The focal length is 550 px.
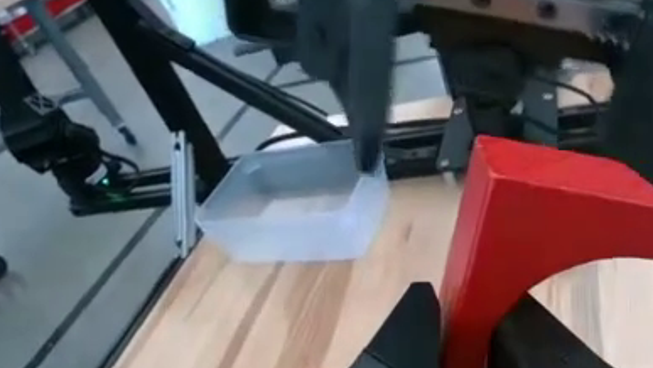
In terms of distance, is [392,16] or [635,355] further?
[635,355]

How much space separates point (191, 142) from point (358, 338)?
350mm

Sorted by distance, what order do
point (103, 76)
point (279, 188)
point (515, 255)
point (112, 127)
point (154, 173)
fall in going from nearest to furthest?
point (515, 255)
point (279, 188)
point (154, 173)
point (112, 127)
point (103, 76)

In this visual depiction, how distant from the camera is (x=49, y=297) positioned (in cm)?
242.0

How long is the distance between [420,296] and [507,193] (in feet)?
0.090

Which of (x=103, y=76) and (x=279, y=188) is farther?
(x=103, y=76)

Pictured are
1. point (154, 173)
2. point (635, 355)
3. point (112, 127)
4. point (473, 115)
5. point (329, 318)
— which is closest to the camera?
point (635, 355)

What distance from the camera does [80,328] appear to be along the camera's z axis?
7.095 ft

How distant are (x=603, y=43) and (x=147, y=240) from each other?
8.257 ft

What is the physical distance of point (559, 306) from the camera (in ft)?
1.332

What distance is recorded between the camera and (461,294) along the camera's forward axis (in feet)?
0.278

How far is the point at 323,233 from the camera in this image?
541 mm

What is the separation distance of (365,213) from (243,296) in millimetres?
152

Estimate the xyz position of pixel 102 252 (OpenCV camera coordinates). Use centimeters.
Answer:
(-99.9, 31.3, 257.7)

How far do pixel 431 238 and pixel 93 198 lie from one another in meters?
0.544

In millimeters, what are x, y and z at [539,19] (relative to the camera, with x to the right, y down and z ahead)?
(64, -49, 160)

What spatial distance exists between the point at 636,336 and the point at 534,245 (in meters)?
0.350

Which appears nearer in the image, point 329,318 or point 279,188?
point 329,318

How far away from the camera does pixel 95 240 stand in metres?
2.695

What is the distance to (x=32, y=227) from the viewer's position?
3073 mm

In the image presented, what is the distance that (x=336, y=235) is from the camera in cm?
53.5

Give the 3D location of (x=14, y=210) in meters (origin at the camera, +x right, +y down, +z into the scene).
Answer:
(-1.777, 0.158, 3.350)

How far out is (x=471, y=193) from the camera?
92 mm
